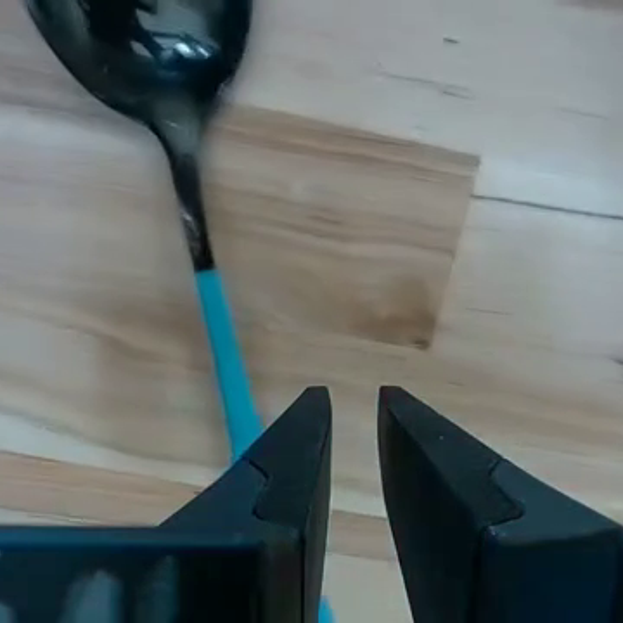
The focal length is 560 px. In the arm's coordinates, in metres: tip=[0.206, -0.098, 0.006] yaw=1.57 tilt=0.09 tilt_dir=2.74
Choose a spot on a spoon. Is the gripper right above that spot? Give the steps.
Spoon: pixel (184, 191)
Where the gripper would land: (350, 377)
Offset right in the image ≈ -0.035 m
Offset up in the image ≈ 0.042 m
Image right, in the arm's axes = (cos(yaw), sin(yaw)) = (cos(1.57), sin(1.57)) = (0.001, 1.000)
Image up, in the arm's axes = (-sin(yaw), cos(yaw)) = (-1.000, 0.001)
Move = offset right * image right + offset up * image up = -0.035 * (0.001, 1.000) + 0.042 * (-1.000, 0.001) = (-0.042, -0.035) m
New position = tip + move = (0.206, -0.098) + (-0.042, -0.035) = (0.164, -0.133) m
Distance to move = sqrt((-0.042)^2 + (-0.035)^2) = 0.055 m
Lined up (within 0.02 m)? 0.055 >= 0.02, so no
